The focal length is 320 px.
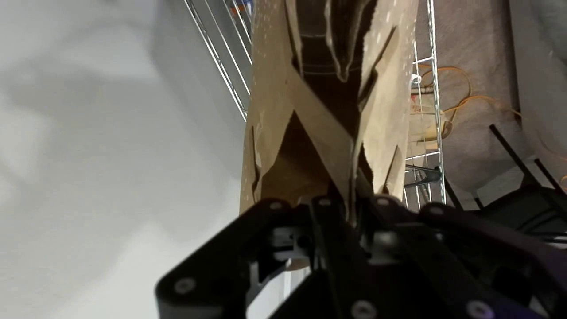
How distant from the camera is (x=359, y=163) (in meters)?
0.15

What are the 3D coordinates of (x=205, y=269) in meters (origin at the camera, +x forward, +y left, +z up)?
(0.091, 0.022, -0.031)

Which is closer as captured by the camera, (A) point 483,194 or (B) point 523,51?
(B) point 523,51

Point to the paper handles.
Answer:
(327, 128)

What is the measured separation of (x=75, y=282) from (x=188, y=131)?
0.37 meters

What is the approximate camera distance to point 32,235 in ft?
1.18

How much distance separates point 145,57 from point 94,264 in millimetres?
389

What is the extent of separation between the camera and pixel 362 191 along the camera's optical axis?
141 mm

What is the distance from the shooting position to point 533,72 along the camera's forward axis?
1.36 metres

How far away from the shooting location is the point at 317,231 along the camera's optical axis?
10.5 cm

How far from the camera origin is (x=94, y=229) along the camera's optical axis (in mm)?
435

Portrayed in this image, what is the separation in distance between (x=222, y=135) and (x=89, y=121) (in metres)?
0.38

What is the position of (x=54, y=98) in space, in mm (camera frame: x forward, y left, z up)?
(422, 300, 81)

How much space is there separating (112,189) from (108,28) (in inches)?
11.03

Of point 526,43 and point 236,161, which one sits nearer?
point 236,161

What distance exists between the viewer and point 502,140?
69.75 inches

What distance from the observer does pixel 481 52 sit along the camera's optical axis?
1.59 meters
